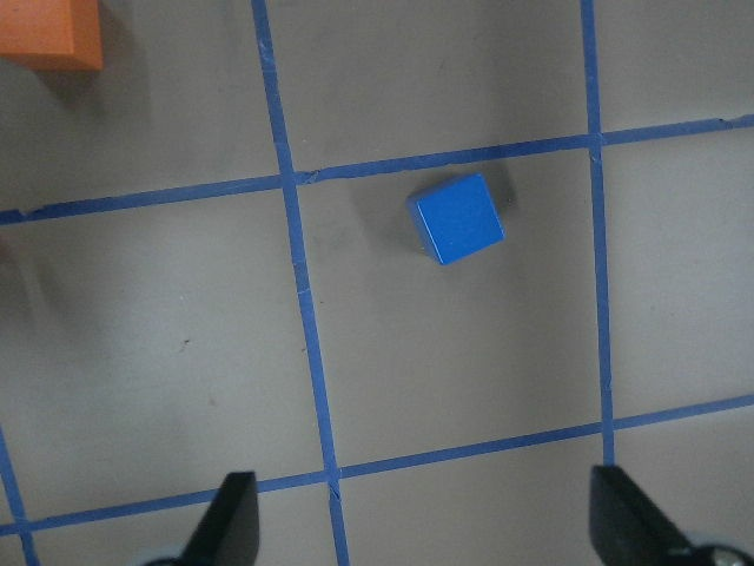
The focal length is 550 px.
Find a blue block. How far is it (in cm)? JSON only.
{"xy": [454, 212], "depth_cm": 37.1}
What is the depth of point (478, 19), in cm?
39.9
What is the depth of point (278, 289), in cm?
41.9
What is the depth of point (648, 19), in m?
0.413
